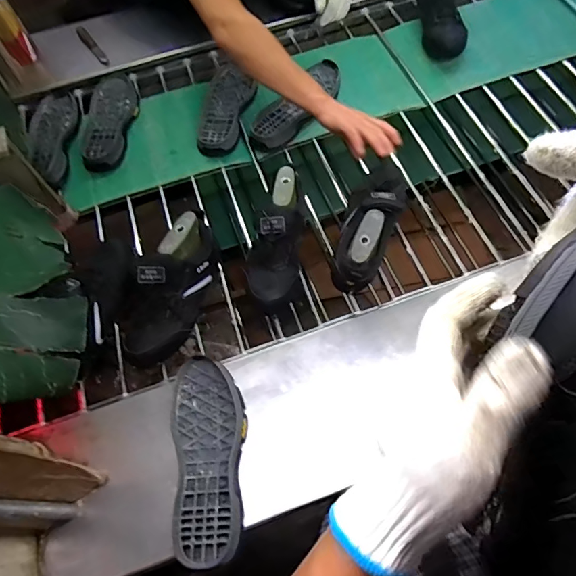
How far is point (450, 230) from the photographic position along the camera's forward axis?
1238 mm

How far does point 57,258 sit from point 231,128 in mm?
462

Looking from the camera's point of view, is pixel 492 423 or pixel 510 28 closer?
pixel 492 423

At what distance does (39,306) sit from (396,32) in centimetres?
106.5

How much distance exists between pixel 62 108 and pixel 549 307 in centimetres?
116.0

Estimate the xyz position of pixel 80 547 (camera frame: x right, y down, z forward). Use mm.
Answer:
(-295, 369, 623)

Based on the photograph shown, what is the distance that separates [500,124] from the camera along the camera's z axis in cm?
100.7

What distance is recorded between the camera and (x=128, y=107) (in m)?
1.060

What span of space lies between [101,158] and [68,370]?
0.506 m

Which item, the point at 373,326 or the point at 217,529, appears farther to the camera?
the point at 373,326

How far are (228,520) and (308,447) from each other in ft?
0.513

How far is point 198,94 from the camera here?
3.477 feet

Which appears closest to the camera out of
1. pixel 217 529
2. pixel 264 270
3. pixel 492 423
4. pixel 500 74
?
pixel 492 423

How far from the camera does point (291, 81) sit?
83.3 cm

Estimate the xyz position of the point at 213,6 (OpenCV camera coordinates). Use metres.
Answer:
(-0.133, -0.507, 0.791)

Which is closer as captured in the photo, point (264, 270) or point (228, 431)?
point (228, 431)

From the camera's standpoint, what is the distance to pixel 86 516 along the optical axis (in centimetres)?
63.8

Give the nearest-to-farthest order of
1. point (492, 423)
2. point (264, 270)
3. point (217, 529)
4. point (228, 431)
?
1. point (492, 423)
2. point (217, 529)
3. point (228, 431)
4. point (264, 270)

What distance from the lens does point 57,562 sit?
606 mm

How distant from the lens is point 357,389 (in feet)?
2.332

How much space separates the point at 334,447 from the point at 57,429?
0.438 meters

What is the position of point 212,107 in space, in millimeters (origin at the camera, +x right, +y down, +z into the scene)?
(-176, -422, 1024)

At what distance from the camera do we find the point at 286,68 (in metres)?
0.836
